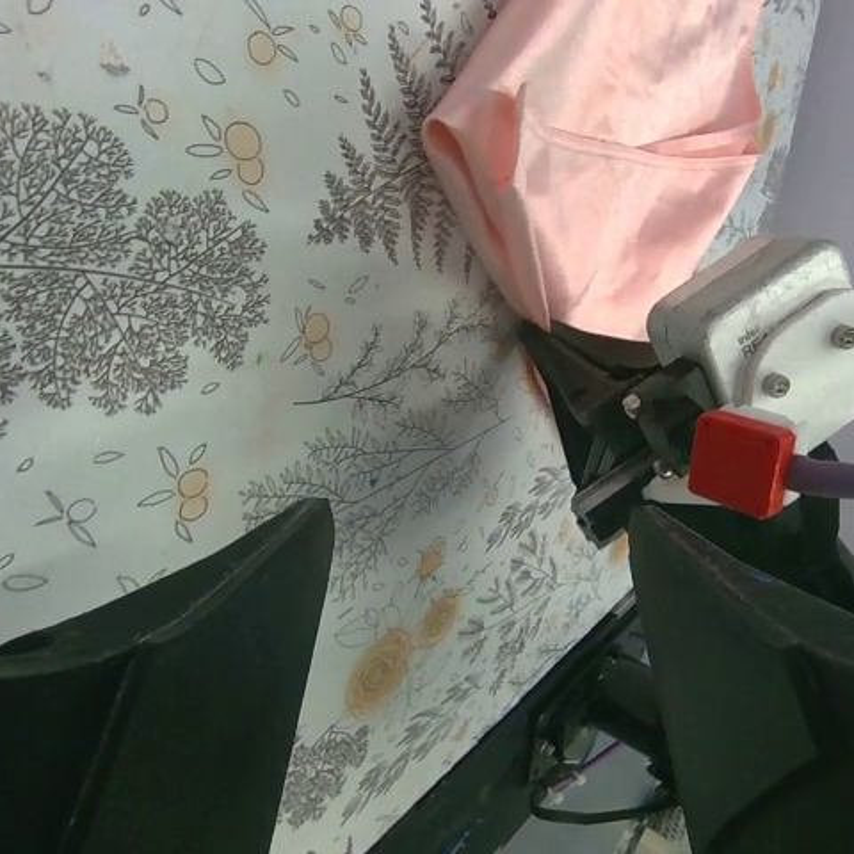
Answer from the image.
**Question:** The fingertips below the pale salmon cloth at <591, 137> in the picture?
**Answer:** yes

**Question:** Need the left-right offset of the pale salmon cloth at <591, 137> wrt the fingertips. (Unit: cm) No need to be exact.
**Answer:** right: 5 cm

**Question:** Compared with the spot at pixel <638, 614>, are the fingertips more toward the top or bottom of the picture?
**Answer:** top

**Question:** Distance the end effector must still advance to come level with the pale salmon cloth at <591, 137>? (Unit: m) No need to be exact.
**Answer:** 0.22 m

